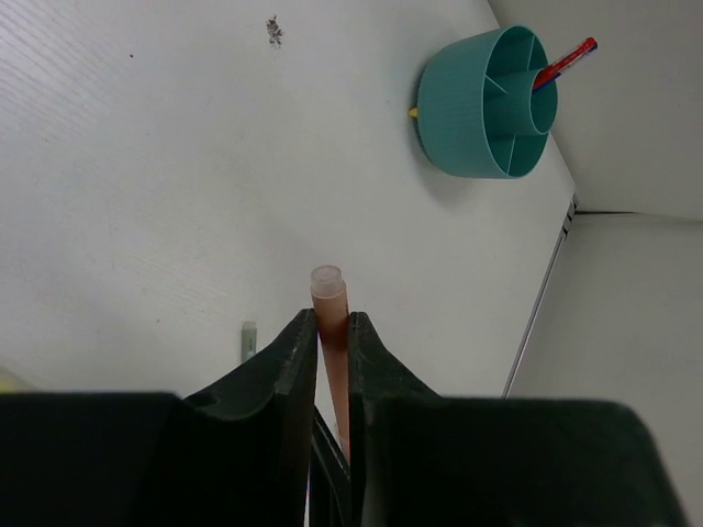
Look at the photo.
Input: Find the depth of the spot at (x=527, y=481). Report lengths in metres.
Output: 0.030 m.
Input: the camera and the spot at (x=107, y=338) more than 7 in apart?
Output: Yes.
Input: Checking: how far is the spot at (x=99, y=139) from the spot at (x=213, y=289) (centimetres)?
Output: 13.1 cm.
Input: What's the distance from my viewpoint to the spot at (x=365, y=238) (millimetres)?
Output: 445 mm.
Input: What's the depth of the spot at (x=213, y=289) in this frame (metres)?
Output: 0.340 m.
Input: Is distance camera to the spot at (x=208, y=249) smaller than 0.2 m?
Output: No.
